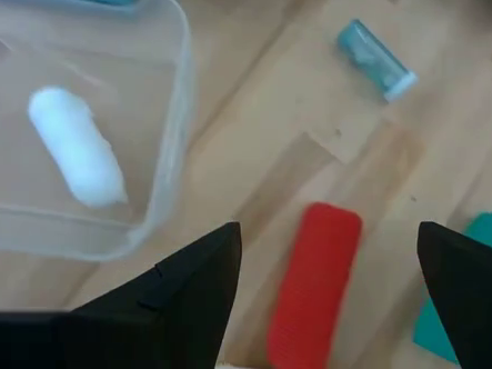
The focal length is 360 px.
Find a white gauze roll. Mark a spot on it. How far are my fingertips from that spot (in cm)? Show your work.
Where the fingertips would meet: at (332, 235), depth ≈ 11.0 cm
White gauze roll: at (79, 148), depth ≈ 21.8 cm
Ahead = object depth - fingertip depth = 21.8 - 11.0 = 10.8 cm
Right of the fingertips ≈ -14.4 cm
Down from the fingertips ≈ -3.4 cm
Straight-line distance = √(ahead² + right² + down²) = √(10.8² + (-14.4)² + (-3.4)²) = 18.3 cm
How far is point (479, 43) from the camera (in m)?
0.289
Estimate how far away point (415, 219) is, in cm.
26.7
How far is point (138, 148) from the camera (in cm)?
25.1
